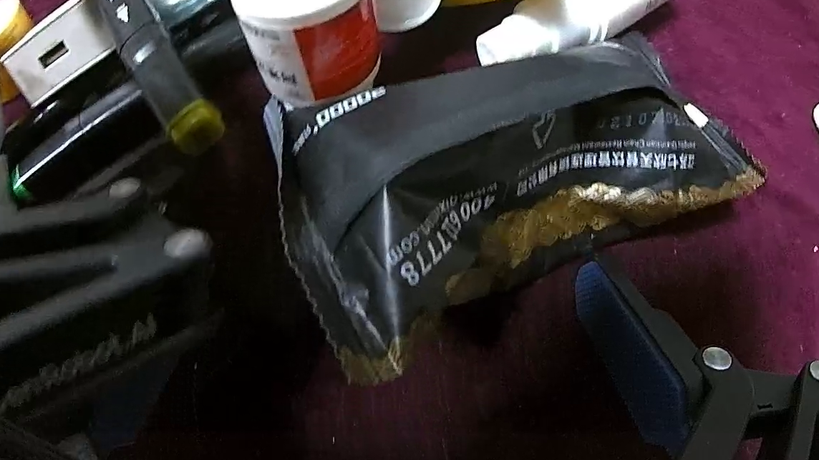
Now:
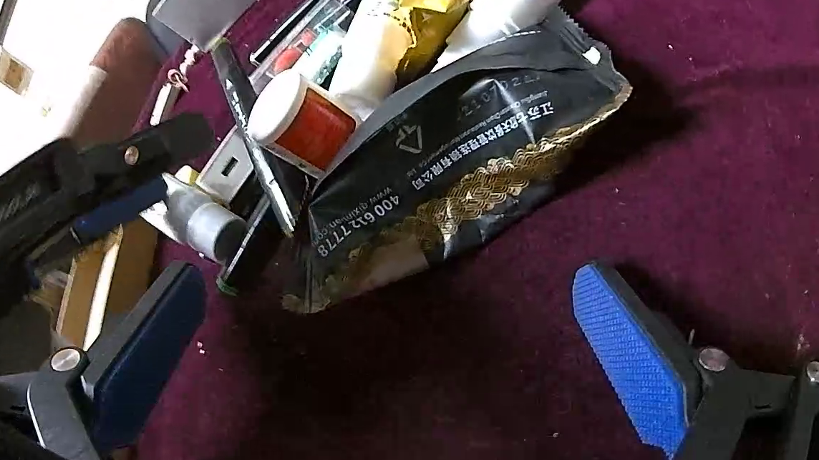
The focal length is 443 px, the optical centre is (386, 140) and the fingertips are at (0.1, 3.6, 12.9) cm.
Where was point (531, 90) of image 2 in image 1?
[685, 136]
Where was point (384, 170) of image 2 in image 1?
[505, 162]
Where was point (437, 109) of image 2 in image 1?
[587, 107]
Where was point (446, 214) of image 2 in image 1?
[522, 231]
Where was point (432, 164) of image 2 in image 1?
[541, 166]
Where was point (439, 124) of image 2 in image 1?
[578, 125]
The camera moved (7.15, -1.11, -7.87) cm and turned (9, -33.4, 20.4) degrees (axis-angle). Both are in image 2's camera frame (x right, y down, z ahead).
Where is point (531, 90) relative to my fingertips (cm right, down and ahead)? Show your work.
Match in image 1: (685, 136)
Lens distortion: too large to triangulate
Depth by eye ≈ 11.9 cm
Right of the camera ≈ 4.1 cm
Down from the camera ≈ -1.4 cm
From the fingertips = (right, down, depth) − fingertips = (4.1, -1.4, 11.9) − (0.1, 3.6, 12.9) = (4.0, -5.0, -1.0) cm
Is that point where the fingertips would close? no
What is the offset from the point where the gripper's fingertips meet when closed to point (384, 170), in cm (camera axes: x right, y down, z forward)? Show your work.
Match in image 1: (505, 162)
Lens distortion: small
With the camera's turn undone = (505, 162) rotated by (-9, 33.4, -20.4) degrees = (901, 134)
Parallax in x = 901 − 384 = 517 px
Pixels from centre = 901 − 386 = 515 px
Depth = (focal length × move right − pixels from centre × move ahead) / parallax = (443 × 7.15 − 515 × (-7.87)) / 517 = (3167.45 − (-4053.05)) / 517 = 7220.5 / 517 = 14.0 cm
Right of the camera = (x − centre x) × depth / focal length = (384 − 386) × 14.0 / 443 = -0.1 cm
Down from the camera = (y − centre y) × depth / focal length = (170 − 140) × 14.0 / 443 = 0.9 cm
From the fingertips = (right, down, depth) − fingertips = (-0.1, 0.9, 14.0) − (0.1, 3.6, 12.9) = (-0.2, -2.7, 1.1) cm
Is that point where the fingertips would close? no
